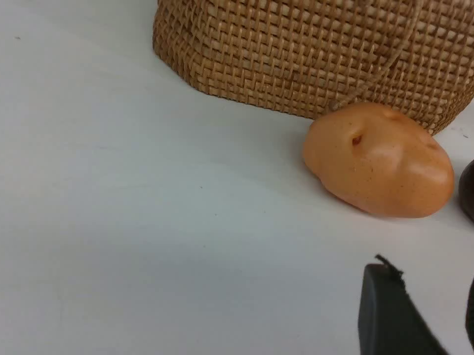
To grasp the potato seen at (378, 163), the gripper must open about 2.5 inches.
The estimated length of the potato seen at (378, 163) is 3.6 inches.
